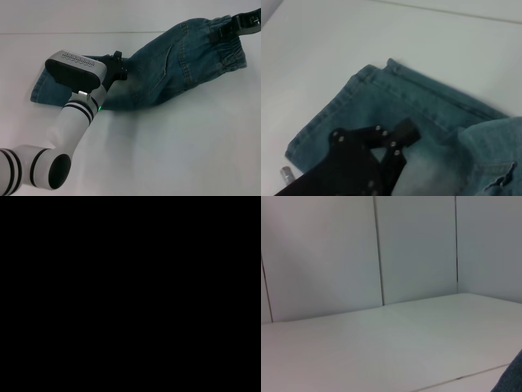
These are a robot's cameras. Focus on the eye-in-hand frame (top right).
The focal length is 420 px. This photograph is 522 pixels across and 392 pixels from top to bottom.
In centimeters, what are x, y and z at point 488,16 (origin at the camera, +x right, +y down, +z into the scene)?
(12.2, -10.2, 52.7)

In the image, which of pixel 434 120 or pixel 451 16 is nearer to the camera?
pixel 434 120

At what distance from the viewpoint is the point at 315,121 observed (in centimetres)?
60.2

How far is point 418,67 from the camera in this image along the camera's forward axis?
1.806ft

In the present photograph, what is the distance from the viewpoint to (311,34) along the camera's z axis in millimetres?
742

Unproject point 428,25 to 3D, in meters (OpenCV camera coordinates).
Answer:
(0.050, -0.100, 0.583)

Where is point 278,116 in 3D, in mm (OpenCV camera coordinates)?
(-175, 28, 670)

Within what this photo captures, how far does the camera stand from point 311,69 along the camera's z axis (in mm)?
686

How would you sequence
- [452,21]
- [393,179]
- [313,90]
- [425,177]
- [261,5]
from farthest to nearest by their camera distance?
[261,5]
[313,90]
[452,21]
[425,177]
[393,179]

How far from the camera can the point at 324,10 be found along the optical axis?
0.759m

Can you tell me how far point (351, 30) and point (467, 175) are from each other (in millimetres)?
348

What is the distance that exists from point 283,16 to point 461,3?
1.319ft

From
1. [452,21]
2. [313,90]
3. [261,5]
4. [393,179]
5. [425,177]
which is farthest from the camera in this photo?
[261,5]

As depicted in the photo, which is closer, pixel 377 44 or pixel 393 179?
pixel 393 179

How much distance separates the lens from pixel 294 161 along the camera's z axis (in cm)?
58.8

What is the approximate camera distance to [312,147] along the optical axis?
58.0 cm

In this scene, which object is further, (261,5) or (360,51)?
(261,5)

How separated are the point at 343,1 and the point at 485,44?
32.0 centimetres

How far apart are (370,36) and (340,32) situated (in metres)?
0.072

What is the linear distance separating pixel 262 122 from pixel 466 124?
364mm

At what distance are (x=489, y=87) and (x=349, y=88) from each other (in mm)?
208

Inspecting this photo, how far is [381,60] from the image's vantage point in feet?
1.966

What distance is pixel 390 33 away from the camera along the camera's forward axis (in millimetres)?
620
